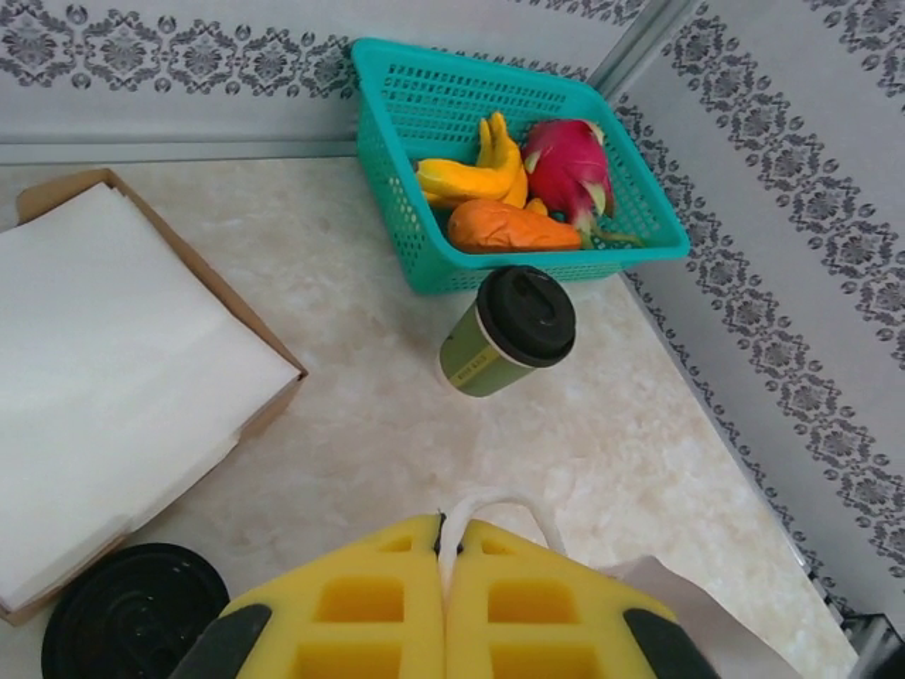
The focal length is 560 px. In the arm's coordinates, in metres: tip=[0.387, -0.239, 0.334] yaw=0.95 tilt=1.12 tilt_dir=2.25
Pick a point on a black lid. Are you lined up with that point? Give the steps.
Black lid: at (526, 310)
Going straight down, the gripper lands at: (188, 666)
Error right in the image ≈ 0.169 m
Error up in the image ≈ 0.236 m
Image right, in the arm's axes = (cos(yaw), sin(yaw)) = (cos(0.95), sin(0.95)) = (0.582, 0.813)
Image up, in the arm's axes = (-sin(yaw), cos(yaw)) = (-0.813, 0.582)
Move = error right * image right + error up * image up = 0.169 * (0.582, 0.813) + 0.236 * (-0.813, 0.582) = (-0.094, 0.275) m
Goal = tip + move = (0.387, -0.239) + (-0.094, 0.275) = (0.293, 0.036) m
Distance to move = sqrt((-0.094)^2 + 0.275^2) = 0.291 m
Lined up (within 0.02 m)? 0.291 >= 0.02, so no
